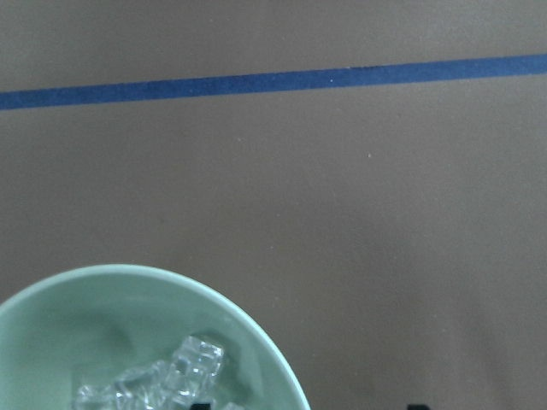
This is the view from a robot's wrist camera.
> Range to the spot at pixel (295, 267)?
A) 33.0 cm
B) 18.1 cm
B
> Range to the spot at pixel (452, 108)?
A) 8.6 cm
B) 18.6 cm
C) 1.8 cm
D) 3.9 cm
B
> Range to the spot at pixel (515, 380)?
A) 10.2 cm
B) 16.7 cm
B
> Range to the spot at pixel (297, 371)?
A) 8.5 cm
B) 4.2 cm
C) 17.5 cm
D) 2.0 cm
C
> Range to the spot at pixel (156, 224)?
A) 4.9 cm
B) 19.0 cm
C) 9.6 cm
B
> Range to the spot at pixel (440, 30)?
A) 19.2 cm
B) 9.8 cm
A
